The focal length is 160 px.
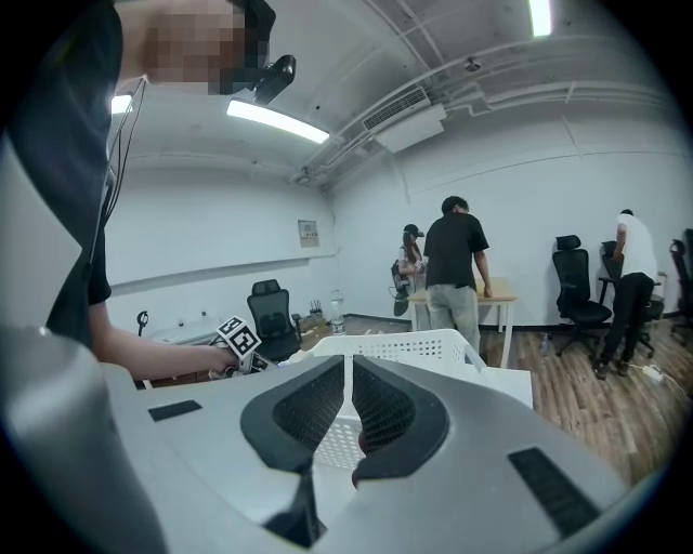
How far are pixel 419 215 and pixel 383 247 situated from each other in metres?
0.82

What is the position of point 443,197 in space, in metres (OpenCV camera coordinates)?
(1.383, -1.130, 2.046)

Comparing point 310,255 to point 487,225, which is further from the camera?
point 310,255

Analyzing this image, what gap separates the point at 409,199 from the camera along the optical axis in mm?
2395

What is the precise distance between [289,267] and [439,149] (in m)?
3.18

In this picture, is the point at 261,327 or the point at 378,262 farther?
the point at 378,262

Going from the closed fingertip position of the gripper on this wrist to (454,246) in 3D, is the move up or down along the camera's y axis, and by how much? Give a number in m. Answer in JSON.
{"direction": "up", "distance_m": 0.259}

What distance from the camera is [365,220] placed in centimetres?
303.6

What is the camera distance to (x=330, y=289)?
3569 mm

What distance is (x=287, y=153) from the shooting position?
2.38 meters

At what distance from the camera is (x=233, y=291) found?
7.434 feet

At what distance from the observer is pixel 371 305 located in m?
3.23

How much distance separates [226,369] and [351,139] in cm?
316.2

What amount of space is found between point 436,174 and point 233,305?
3.70 metres

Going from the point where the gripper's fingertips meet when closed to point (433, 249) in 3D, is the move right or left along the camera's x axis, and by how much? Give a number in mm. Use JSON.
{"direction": "right", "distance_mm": 660}

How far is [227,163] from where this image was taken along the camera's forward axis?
2.00 metres

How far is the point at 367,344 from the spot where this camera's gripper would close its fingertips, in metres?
0.35

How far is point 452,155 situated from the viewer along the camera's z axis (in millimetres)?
1808

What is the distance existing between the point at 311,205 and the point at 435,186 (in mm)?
2395

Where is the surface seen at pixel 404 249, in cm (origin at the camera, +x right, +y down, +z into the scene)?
(69.4, -31.9, 193.4)

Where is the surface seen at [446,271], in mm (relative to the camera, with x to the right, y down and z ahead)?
(691, -30, 1045)

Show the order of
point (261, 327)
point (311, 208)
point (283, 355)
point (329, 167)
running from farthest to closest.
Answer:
1. point (311, 208)
2. point (329, 167)
3. point (261, 327)
4. point (283, 355)

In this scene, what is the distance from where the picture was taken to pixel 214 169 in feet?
6.43

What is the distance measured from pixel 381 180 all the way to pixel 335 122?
1237 millimetres

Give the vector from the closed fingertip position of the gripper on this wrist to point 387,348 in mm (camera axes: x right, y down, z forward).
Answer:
(112, 144, 303)

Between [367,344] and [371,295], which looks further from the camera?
[371,295]

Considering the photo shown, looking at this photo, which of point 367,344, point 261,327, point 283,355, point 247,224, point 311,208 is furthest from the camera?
point 311,208
